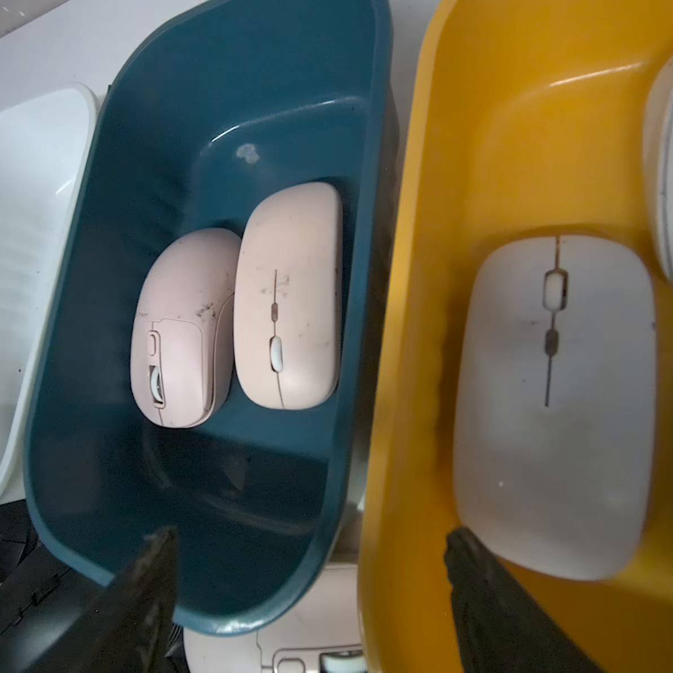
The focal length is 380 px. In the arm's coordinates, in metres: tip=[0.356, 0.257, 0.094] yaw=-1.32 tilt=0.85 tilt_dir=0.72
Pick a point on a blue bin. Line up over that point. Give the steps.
Blue bin: pixel (246, 106)
Spot straight below the gripper: (338, 535)
Offset right in the image ≈ -0.075 m
Offset up in the image ≈ 0.208 m
Image right, in the arm's axes = (cos(yaw), sin(yaw)) = (cos(-1.32), sin(-1.32)) = (0.248, -0.969)
Image up, in the arm's axes = (-sin(yaw), cos(yaw)) = (0.969, 0.248)
Move = offset right × image right + offset up × image up = -0.075 × (0.248, -0.969) + 0.208 × (0.969, 0.248) = (0.183, 0.124) m
Goal = tip + move = (0.356, 0.257) + (0.183, 0.124) = (0.539, 0.381) m
Length of the move = √(0.183² + 0.124²) = 0.221 m
Lined up already (within 0.02 m)? 0.221 ≥ 0.02, so no
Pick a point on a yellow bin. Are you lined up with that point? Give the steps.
Yellow bin: pixel (534, 75)
Spot straight below the gripper: (338, 535)
Offset right in the image ≈ 0.072 m
Offset up in the image ≈ 0.164 m
Image right, in the arm's axes = (cos(yaw), sin(yaw)) = (cos(-1.32), sin(-1.32)) = (0.248, -0.969)
Image up, in the arm's axes = (-sin(yaw), cos(yaw)) = (0.969, 0.248)
Move = offset right × image right + offset up × image up = 0.072 × (0.248, -0.969) + 0.164 × (0.969, 0.248) = (0.177, -0.029) m
Goal = tip + move = (0.356, 0.257) + (0.177, -0.029) = (0.533, 0.228) m
Length of the move = √(0.177² + (-0.029)²) = 0.179 m
Lined up (within 0.02 m)? 0.179 ≥ 0.02, so no
